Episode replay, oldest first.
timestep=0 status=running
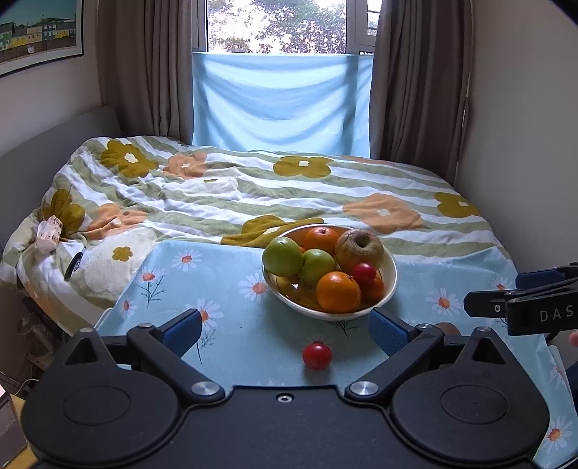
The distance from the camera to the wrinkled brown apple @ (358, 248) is 363 millimeters.
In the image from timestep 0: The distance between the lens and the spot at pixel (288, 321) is 344 millimeters.
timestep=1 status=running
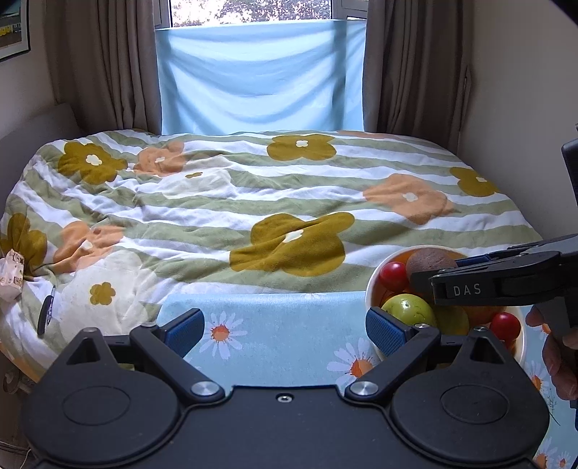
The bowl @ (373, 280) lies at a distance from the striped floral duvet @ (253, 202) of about 559 millimeters.
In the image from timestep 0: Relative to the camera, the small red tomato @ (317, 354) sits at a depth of 281 millimeters.
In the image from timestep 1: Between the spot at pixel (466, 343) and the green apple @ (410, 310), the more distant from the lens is the green apple @ (410, 310).
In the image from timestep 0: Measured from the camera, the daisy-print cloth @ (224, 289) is 390 millimeters away.
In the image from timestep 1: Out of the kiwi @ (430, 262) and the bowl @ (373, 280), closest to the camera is the kiwi.
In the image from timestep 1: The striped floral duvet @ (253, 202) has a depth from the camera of 764 millimeters.
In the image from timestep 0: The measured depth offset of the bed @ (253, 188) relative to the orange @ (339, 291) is 728 millimeters.
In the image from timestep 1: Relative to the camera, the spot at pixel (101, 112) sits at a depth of 1043 millimeters.
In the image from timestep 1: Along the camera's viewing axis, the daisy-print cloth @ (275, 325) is 269 millimeters out.
